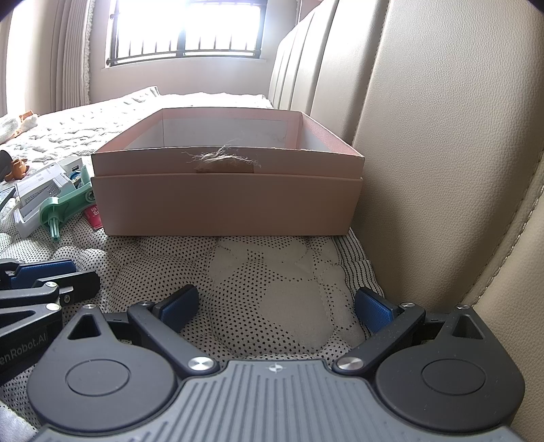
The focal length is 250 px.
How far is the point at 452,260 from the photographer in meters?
0.097

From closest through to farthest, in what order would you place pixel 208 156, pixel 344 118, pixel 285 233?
pixel 208 156 → pixel 285 233 → pixel 344 118

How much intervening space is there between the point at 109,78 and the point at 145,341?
246.3 centimetres

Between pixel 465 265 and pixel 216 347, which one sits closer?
pixel 465 265

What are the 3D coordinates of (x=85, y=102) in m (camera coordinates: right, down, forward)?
(-1.702, -1.109, 1.540)

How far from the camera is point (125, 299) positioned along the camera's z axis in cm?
12.6

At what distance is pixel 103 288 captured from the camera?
131 mm

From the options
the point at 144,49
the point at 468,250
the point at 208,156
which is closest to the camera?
the point at 468,250

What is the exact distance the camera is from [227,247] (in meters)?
0.176

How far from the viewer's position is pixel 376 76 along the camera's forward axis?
0.561 feet

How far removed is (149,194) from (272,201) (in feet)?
0.287

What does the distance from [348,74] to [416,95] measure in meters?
0.134

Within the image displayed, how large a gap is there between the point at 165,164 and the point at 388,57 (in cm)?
18.4

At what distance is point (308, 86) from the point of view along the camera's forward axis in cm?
38.1

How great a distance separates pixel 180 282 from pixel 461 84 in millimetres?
191

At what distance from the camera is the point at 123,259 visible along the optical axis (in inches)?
6.07

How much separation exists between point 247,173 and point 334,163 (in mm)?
60

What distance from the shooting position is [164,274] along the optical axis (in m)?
0.147

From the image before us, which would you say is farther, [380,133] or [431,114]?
[380,133]

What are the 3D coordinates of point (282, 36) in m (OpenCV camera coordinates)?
(0.034, -1.572, 1.637)

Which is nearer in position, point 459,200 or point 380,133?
point 459,200

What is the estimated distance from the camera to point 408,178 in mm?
135

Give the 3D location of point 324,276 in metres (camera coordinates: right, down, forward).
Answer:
(0.031, 0.033, 0.165)
